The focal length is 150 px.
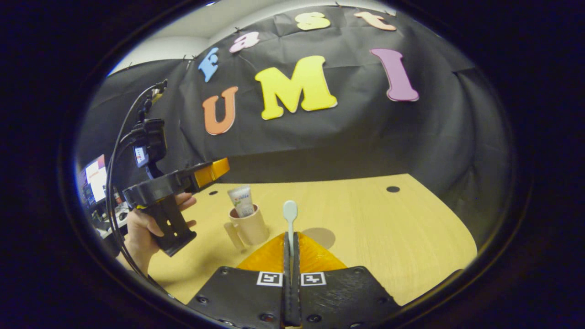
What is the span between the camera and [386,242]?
0.22 metres

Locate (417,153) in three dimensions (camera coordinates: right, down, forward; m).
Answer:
(0.503, -0.072, 0.435)

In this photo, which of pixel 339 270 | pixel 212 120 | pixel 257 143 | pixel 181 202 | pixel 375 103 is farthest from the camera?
pixel 212 120

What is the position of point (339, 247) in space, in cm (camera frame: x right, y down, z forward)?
(9.3, 18.3, 25.0)

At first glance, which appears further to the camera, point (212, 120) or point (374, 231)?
point (212, 120)

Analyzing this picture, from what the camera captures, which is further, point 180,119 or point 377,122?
point 180,119

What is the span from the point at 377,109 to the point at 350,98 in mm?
117

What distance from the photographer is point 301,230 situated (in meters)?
0.33

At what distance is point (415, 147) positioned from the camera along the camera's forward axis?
43.3 cm

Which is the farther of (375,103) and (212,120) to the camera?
(212,120)

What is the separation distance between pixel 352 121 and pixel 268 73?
0.50m

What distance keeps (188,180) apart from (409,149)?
0.68 m

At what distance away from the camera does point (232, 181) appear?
789 mm

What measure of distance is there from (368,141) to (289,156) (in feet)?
1.12

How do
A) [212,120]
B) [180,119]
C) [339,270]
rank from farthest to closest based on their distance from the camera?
1. [180,119]
2. [212,120]
3. [339,270]

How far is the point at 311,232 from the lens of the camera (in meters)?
0.32

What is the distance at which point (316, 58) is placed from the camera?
18.97 inches

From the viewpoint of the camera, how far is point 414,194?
0.34 metres

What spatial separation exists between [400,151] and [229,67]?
110.9 centimetres

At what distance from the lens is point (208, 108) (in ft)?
2.60

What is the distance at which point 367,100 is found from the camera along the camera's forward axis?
1.475 ft

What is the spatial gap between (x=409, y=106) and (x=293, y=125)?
1.662 ft

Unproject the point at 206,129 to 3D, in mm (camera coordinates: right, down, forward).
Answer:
(-590, -304, 828)
